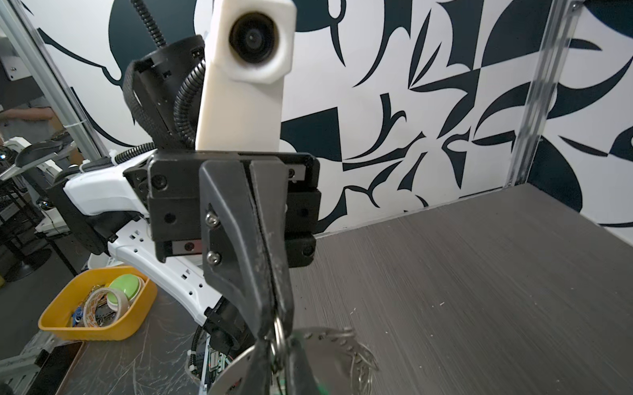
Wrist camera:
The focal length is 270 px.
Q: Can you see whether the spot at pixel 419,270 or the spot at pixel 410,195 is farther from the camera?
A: spot at pixel 410,195
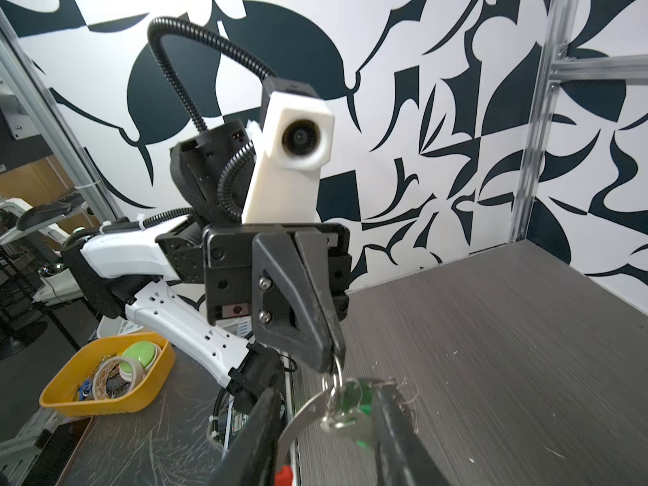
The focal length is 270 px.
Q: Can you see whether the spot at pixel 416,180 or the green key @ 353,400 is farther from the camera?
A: spot at pixel 416,180
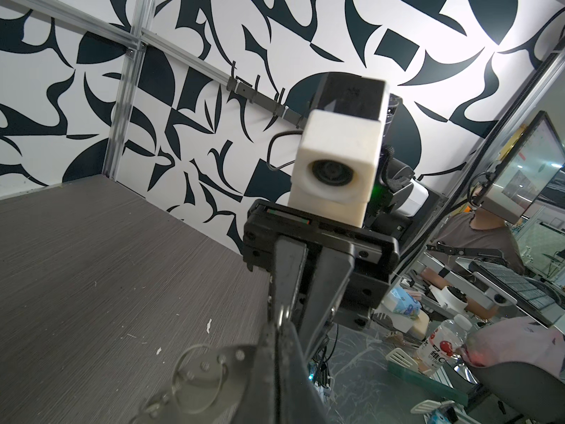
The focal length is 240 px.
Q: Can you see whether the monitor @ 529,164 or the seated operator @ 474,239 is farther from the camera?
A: seated operator
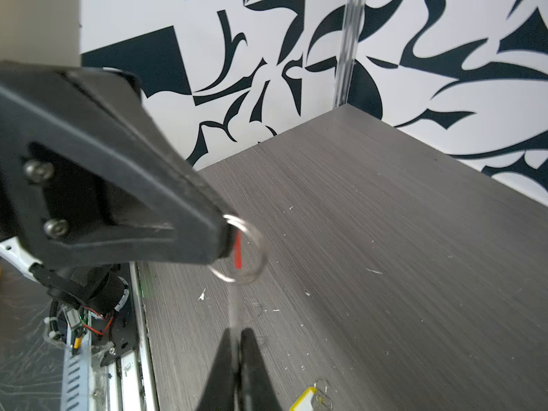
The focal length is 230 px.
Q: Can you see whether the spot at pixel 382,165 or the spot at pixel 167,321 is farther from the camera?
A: spot at pixel 382,165
